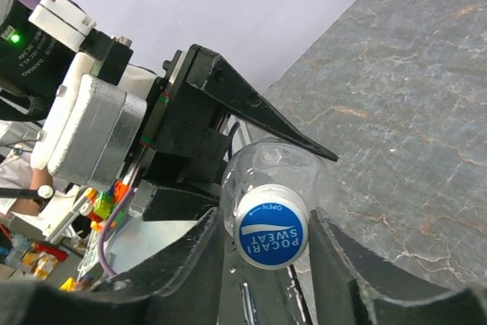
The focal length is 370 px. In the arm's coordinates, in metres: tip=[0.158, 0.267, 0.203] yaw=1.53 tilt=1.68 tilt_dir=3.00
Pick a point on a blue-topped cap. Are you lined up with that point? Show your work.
Blue-topped cap: at (271, 238)
Where the gripper would land if lowered vertically: (266, 213)
Gap right in the picture ~ 0.004 m
Gap up in the picture ~ -0.014 m
Picture right, in the arm's axes = (cos(yaw), sin(yaw)) = (cos(1.53), sin(1.53)) = (0.041, 0.999)
Picture up, in the arm's axes = (-sin(yaw), cos(yaw)) = (-0.999, 0.041)
Move = gap right * picture right + gap up * picture up = 0.004 * (0.041, 0.999) + (-0.014) * (-0.999, 0.041) = (0.014, 0.003) m
Target = tip + move = (0.158, 0.267) + (0.014, 0.003) = (0.172, 0.270) m
Length of the move = sqrt(0.014**2 + 0.003**2) = 0.014 m
Lined up (within 0.02 m)? 0.014 < 0.02, so yes
